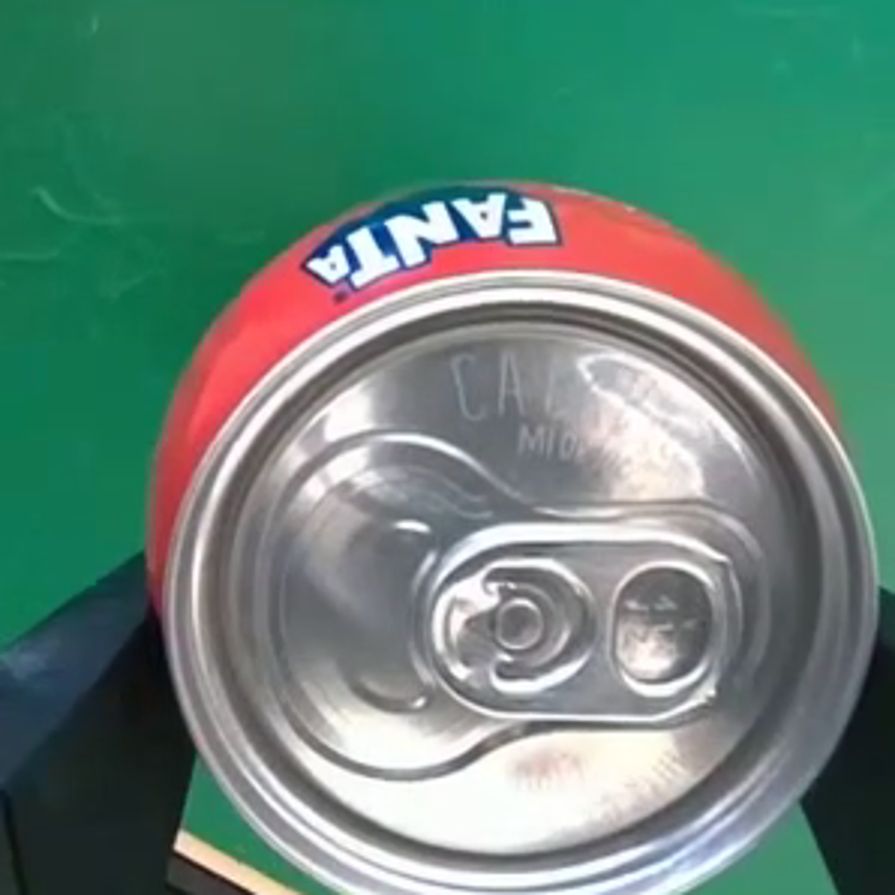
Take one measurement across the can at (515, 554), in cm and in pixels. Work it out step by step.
Physical size ≈ 5.5 cm
Edge pixels: (173, 668), (840, 446)
Apparent size = √((840 − 173)² + (668 − 446)²) = 703 px
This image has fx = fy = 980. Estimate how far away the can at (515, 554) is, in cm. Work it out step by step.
Depth = focal length × physical size / apparent size = 980 × 5.5 / 703 = 7.7 cm
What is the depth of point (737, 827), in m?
0.08
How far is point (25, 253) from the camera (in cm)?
19.6
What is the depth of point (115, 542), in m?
0.21
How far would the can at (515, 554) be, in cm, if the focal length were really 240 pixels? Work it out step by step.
Depth = focal length × physical size / apparent size = 240 × 5.5 / 703 = 1.9 cm
